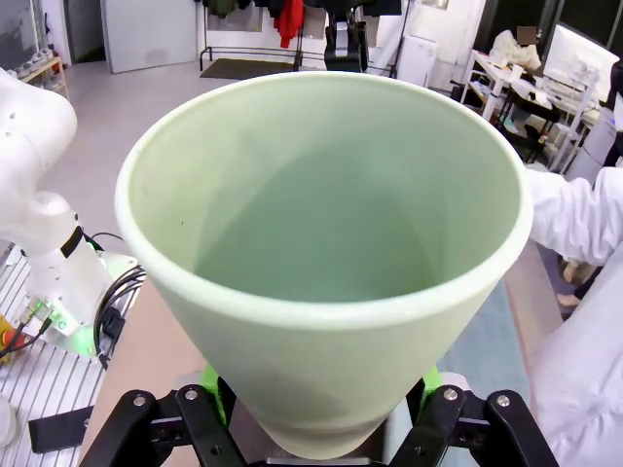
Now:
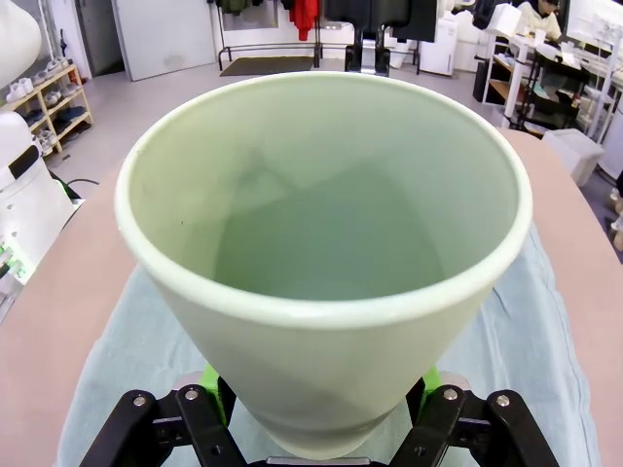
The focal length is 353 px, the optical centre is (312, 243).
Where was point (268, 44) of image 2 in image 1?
[249, 47]
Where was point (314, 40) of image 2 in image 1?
[296, 48]
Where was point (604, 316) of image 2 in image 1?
hidden
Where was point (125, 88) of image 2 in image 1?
[105, 80]
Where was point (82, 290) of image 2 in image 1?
[166, 375]
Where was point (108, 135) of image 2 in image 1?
[89, 133]
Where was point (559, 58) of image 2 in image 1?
[532, 96]
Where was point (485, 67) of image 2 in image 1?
[459, 92]
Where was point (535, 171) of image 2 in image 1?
hidden
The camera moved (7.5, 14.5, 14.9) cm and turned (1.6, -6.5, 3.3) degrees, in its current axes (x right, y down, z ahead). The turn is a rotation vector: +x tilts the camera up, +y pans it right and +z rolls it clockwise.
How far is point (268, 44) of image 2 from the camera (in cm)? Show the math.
In image 1: (249, 47)
Lens distortion: too large to triangulate
Estimated depth ≈ 337.8 cm
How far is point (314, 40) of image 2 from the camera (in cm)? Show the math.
In image 1: (296, 48)
Lens distortion: too large to triangulate
Estimated depth ≈ 329.4 cm
